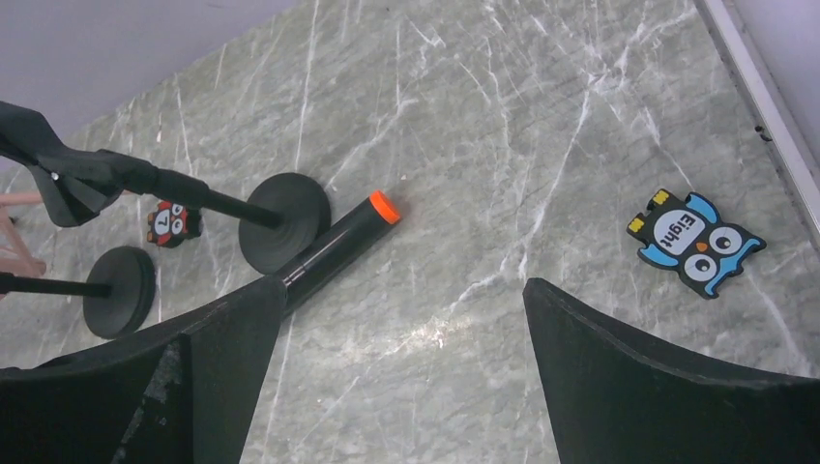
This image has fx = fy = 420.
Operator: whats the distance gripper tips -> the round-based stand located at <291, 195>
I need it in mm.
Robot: 304
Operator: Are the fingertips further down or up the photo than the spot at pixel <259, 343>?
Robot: up
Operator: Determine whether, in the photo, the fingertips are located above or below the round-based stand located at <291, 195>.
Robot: below
